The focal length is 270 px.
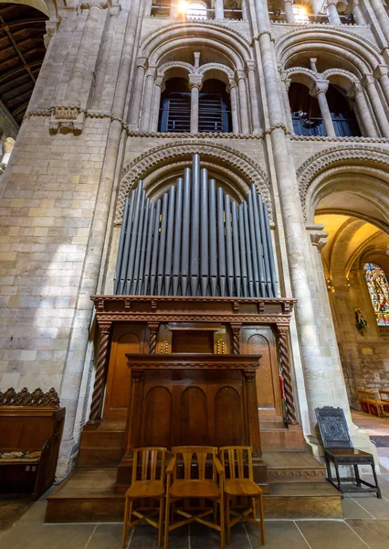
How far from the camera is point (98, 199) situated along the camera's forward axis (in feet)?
19.9

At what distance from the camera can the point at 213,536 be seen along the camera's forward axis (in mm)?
2734

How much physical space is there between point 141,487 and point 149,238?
417 centimetres

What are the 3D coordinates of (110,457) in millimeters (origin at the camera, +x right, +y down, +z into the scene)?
(-1253, 2745, 4094)

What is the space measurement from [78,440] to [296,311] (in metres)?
4.54

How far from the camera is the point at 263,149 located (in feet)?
24.2

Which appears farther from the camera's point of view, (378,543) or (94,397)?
(94,397)

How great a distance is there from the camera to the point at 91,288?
17.4 ft

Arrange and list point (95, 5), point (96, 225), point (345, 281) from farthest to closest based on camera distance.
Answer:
point (345, 281)
point (95, 5)
point (96, 225)

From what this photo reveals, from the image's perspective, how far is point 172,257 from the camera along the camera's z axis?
555 cm

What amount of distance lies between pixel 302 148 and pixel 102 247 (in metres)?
5.90

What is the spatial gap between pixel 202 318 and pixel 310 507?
9.57ft

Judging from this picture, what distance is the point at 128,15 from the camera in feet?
30.0

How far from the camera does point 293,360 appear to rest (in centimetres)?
521

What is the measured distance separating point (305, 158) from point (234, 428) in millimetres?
6794

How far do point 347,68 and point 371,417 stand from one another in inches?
483

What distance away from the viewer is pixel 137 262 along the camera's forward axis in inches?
216

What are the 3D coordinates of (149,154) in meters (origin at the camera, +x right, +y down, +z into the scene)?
(-1.18, -3.14, 7.13)

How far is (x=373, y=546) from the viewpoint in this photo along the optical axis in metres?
2.61

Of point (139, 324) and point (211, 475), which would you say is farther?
point (139, 324)

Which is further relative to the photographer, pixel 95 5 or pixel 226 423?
pixel 95 5

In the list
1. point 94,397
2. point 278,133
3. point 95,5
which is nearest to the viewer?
point 94,397

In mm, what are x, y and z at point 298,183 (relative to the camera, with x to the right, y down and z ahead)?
(2611, -2289, 6879)
